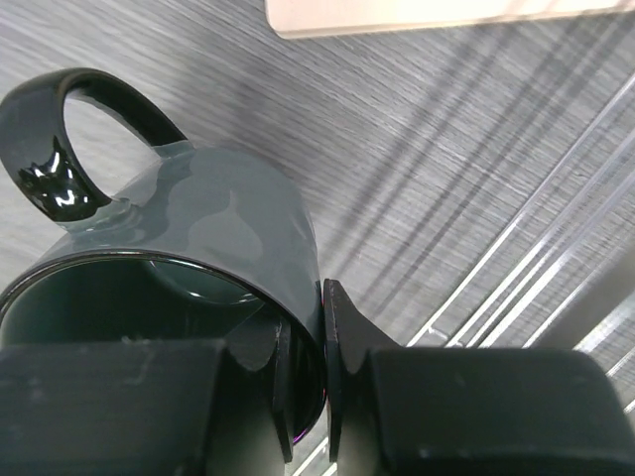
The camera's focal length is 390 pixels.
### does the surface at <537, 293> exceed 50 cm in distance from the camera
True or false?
False.

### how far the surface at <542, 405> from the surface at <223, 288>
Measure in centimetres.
13.9 cm.

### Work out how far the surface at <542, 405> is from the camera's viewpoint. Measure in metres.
0.031 m.

